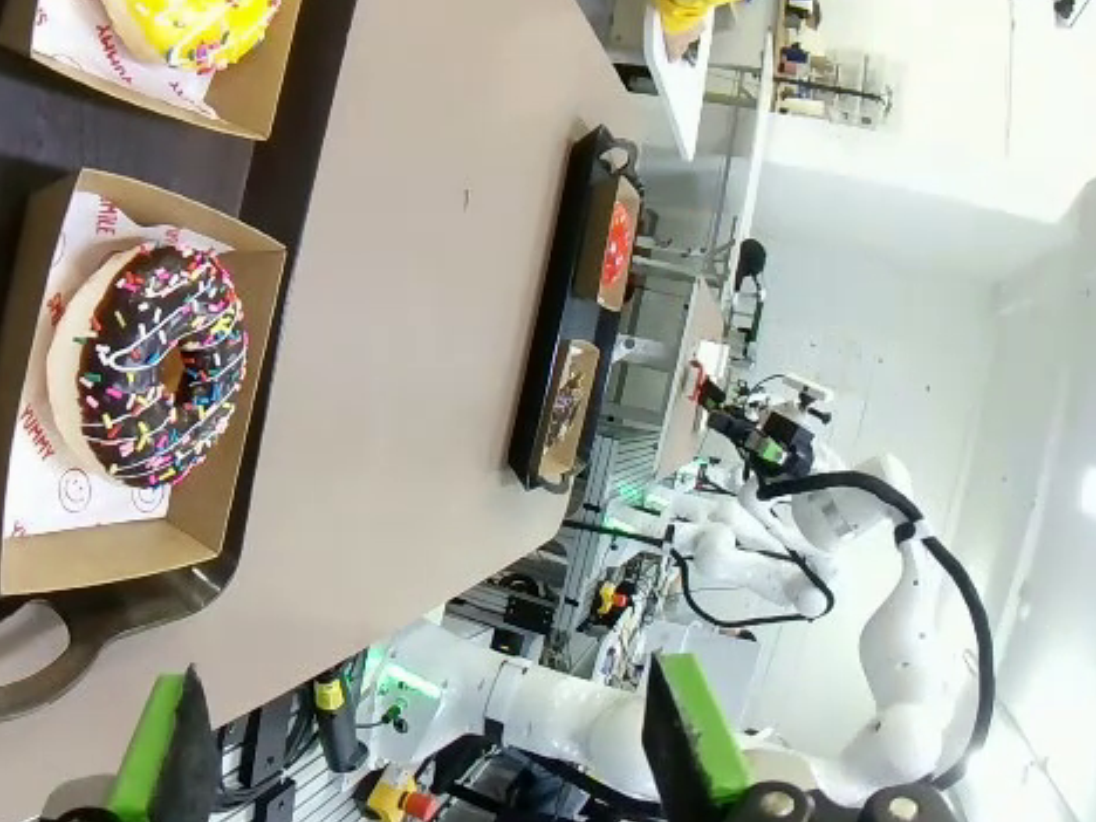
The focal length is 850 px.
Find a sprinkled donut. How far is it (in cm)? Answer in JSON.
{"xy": [158, 366], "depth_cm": 29.2}
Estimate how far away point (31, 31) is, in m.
0.23
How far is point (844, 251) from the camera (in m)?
4.25
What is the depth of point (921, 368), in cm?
413.9
